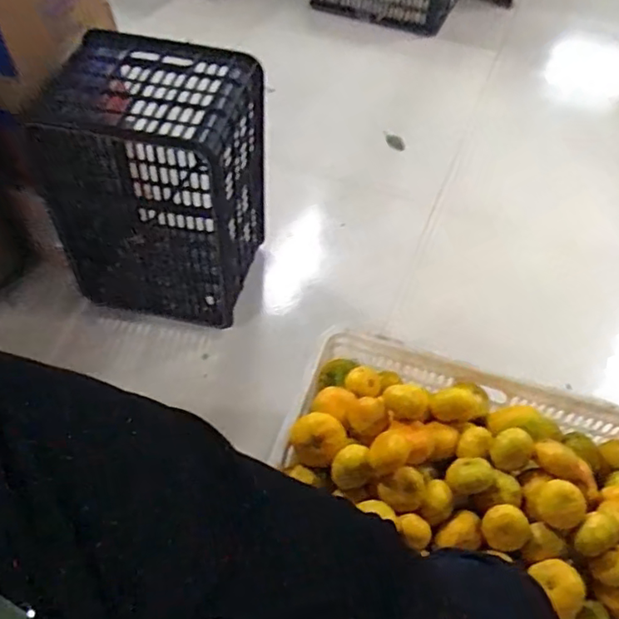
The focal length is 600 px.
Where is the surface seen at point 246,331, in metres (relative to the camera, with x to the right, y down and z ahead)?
(-0.127, 0.045, 1.211)

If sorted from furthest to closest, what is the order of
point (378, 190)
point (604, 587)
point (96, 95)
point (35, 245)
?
point (378, 190) → point (35, 245) → point (96, 95) → point (604, 587)

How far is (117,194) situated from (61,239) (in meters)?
0.192

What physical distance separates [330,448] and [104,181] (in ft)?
1.803

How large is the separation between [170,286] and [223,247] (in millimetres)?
155

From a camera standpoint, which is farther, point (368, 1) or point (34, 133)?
point (368, 1)

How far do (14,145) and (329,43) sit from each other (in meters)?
1.112

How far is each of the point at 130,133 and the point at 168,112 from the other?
79mm

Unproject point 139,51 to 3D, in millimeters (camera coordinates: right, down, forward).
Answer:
(-268, -406, 942)

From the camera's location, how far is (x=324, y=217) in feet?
4.542

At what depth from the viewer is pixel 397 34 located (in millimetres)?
1926

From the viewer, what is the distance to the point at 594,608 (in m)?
0.730

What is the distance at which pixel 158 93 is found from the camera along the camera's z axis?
0.925 m

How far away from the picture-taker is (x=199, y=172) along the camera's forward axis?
35.25 inches

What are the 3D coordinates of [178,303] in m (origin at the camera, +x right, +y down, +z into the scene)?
(-0.256, -0.012, 1.167)

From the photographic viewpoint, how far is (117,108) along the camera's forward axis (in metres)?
0.936

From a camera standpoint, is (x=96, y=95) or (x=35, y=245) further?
(x=35, y=245)

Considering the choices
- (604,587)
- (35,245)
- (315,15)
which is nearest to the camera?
(604,587)

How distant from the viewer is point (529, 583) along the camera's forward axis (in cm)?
53.3

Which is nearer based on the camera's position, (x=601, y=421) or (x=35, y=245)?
(x=601, y=421)

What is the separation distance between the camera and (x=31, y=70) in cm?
103.3

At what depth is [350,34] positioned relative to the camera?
6.085ft

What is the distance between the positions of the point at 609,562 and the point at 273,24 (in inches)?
60.68
